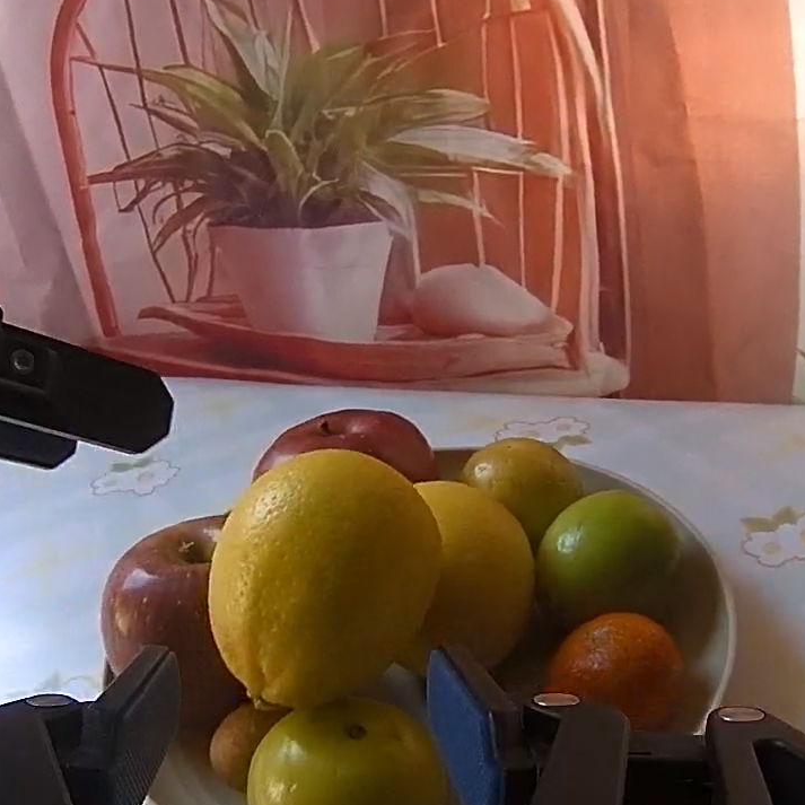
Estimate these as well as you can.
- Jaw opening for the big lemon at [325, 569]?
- 6.0 cm
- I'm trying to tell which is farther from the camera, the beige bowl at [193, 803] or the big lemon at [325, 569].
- The beige bowl
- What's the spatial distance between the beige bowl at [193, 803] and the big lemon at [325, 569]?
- 8.4 cm
